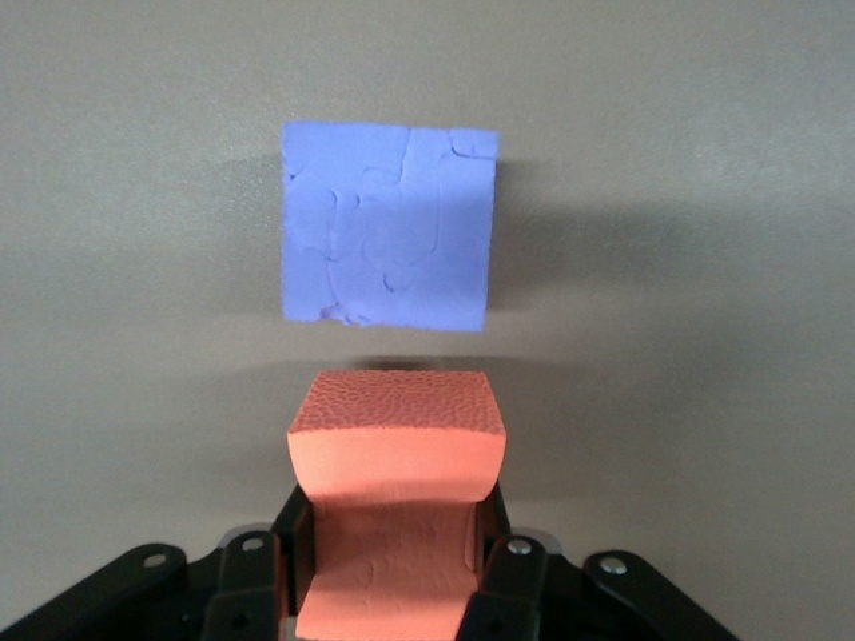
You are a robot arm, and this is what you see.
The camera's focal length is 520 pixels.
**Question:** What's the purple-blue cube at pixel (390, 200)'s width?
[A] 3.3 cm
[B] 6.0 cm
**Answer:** B

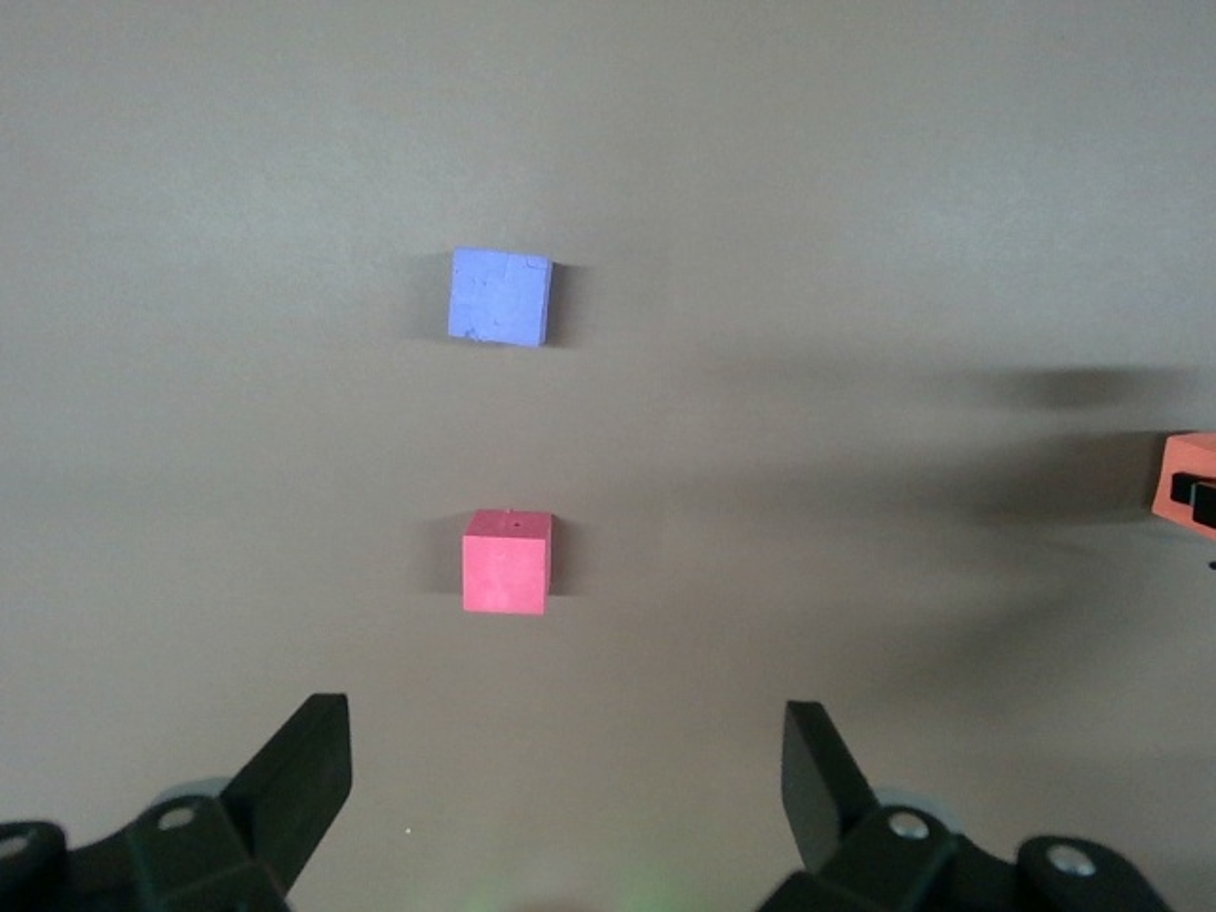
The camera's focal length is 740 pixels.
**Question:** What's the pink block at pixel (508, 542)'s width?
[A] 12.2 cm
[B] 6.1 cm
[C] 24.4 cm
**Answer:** B

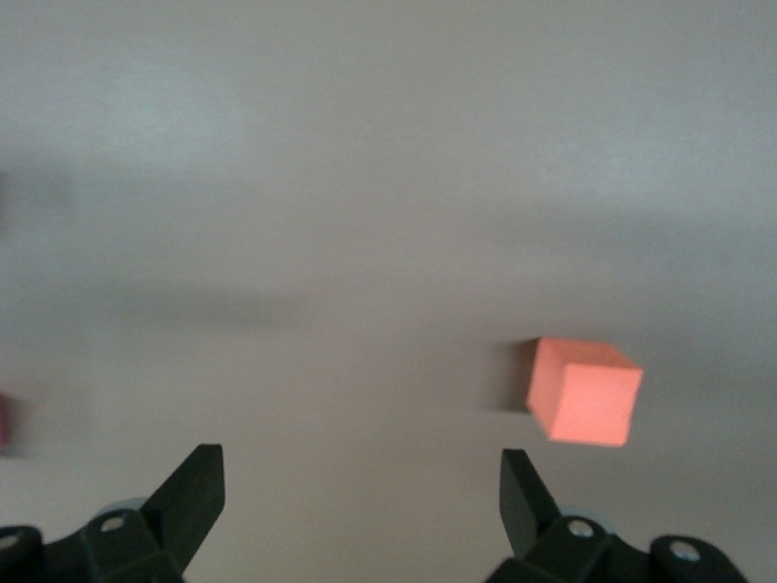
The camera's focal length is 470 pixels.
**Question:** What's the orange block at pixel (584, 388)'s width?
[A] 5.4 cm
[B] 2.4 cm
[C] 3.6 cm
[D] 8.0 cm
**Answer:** D

